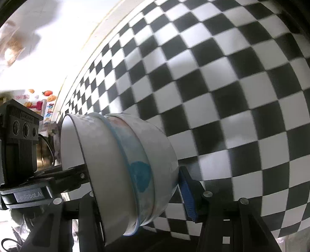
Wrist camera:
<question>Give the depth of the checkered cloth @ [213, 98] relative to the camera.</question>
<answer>0.159 meters</answer>
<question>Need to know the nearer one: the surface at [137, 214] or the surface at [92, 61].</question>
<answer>the surface at [137, 214]</answer>
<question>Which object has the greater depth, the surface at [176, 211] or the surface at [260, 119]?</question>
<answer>the surface at [176, 211]</answer>
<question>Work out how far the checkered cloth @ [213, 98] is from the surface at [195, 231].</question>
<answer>0.234 meters</answer>
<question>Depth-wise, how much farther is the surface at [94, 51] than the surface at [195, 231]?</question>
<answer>0.182 meters</answer>
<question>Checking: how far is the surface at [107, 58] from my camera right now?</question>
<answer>0.309 meters</answer>
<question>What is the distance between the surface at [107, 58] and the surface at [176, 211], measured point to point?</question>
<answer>0.402 meters</answer>
